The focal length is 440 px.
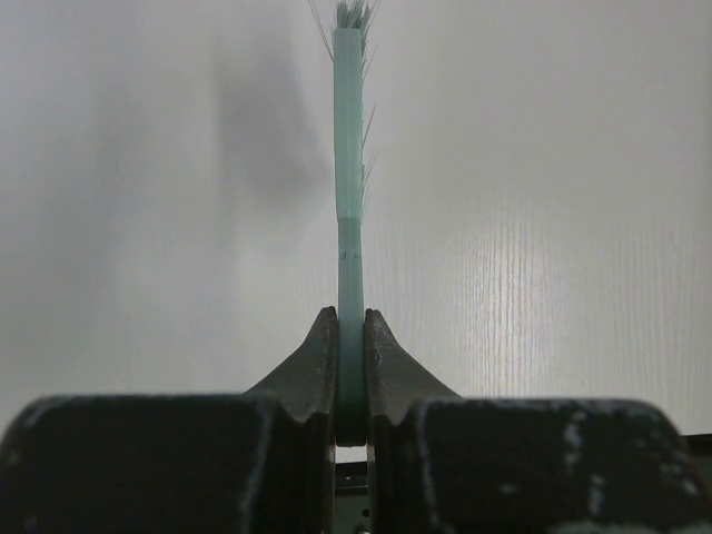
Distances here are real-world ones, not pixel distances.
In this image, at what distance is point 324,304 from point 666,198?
10.99 inches

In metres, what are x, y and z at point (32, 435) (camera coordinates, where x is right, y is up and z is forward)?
(-0.025, -0.013, 0.033)

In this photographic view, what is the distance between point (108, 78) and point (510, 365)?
0.36 m

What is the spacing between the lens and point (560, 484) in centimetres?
3.2

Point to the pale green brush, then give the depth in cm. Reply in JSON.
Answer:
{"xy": [350, 166], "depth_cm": 16.4}

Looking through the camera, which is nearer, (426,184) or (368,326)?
(368,326)

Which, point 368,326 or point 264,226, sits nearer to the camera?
point 368,326

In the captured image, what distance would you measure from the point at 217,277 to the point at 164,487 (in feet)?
1.00

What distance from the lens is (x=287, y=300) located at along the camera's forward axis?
12.80 inches

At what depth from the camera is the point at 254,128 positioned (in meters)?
0.32

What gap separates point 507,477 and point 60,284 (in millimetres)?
365

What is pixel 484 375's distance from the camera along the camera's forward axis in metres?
0.34

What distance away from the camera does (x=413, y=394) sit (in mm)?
86

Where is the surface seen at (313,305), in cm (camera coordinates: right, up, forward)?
(-3.5, -2.6, 32.6)

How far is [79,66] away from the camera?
0.30 m

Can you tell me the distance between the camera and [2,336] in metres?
0.32

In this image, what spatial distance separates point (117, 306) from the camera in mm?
319

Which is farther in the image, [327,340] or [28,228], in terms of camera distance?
[28,228]
